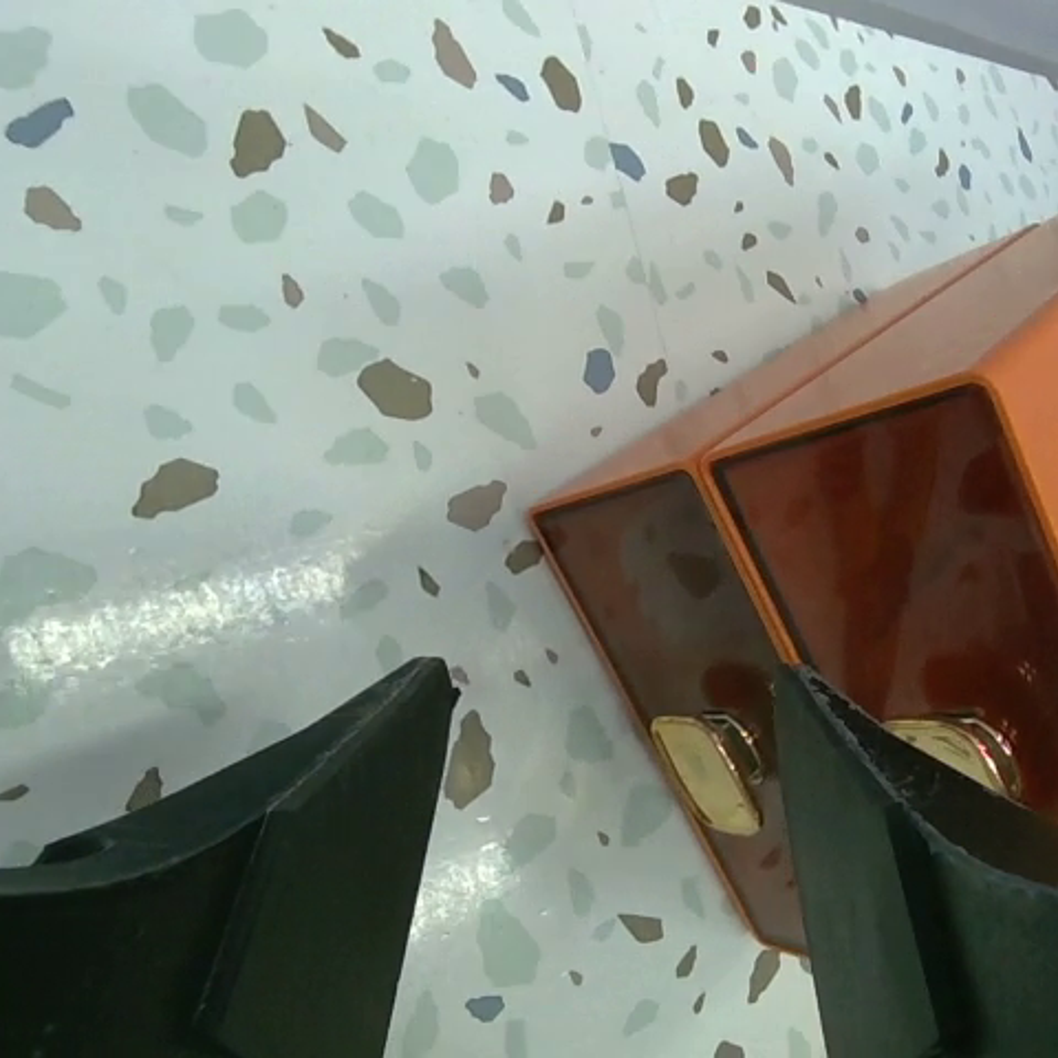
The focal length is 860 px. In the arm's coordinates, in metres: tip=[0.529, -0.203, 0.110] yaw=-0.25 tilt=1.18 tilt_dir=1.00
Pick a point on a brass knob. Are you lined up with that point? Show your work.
Brass knob: pixel (710, 750)
Going straight down, the gripper lands at: (395, 696)
Error right in the picture ≈ 0.073 m
Error up in the picture ≈ -0.013 m
Picture right, in the arm's axes = (cos(yaw), sin(yaw)) = (cos(-0.25), sin(-0.25)) = (0.969, -0.247)
Picture up, in the arm's axes = (-sin(yaw), cos(yaw)) = (0.247, 0.969)
Move = error right × picture right + error up × picture up = 0.073 × (0.969, -0.247) + (-0.013) × (0.247, 0.969) = (0.068, -0.031) m
Goal = tip + move = (0.529, -0.203) + (0.068, -0.031) = (0.597, -0.234) m
Distance to move = √(0.068² + (-0.031)²) = 0.075 m
Lined up (within 0.02 m)? 0.075 ≥ 0.02, so no
